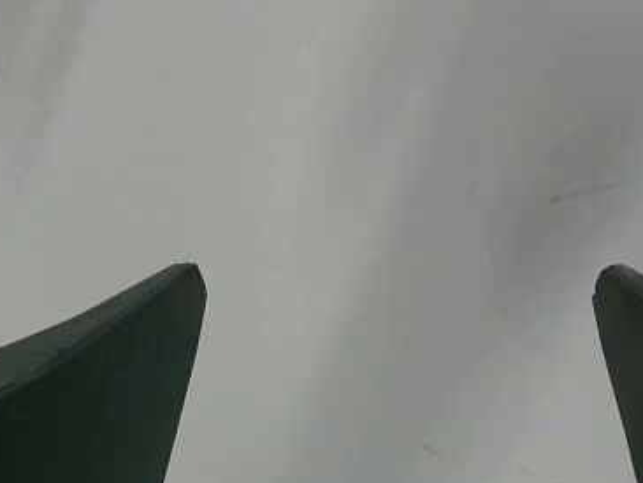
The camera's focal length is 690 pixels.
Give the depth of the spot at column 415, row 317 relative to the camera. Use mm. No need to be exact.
Approx. 334 mm
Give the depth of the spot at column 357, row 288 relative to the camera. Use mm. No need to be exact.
Approx. 346 mm
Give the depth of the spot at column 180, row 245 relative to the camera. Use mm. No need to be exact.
Approx. 384 mm
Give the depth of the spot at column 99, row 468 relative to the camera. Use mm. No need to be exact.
Approx. 107 mm
